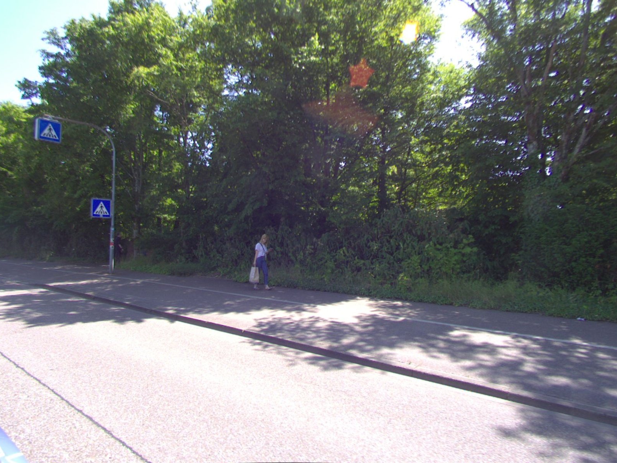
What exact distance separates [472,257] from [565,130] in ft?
12.6

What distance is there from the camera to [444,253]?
9.92 metres

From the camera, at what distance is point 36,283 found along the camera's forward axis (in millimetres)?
14957

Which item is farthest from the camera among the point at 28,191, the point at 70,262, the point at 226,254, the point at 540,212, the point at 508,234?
the point at 28,191

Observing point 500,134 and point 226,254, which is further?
point 226,254

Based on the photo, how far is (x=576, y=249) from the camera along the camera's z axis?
7.95 metres

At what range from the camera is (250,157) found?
1456 cm

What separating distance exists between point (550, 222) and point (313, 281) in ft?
20.0

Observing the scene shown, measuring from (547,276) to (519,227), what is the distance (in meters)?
2.82

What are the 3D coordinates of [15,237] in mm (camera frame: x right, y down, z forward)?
(-24687, 526, 31201)

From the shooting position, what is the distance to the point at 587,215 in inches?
319

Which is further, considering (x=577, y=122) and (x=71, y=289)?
(x=71, y=289)

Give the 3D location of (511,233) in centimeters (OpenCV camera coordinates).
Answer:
(557, 5, 1087)

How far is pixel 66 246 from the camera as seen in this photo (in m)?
28.0

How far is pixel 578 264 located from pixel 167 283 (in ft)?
38.6

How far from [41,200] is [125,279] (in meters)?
17.5

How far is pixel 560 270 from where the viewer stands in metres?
8.69

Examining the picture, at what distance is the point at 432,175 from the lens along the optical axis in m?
14.1

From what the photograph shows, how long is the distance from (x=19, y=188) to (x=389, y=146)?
100ft

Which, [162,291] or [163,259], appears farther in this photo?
[163,259]

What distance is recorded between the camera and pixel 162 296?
10461 mm

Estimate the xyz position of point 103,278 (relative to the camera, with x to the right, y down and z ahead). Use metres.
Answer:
(-8.44, 1.88, 15.38)

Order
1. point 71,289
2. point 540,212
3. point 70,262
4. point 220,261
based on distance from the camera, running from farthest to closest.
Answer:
point 70,262 → point 220,261 → point 71,289 → point 540,212
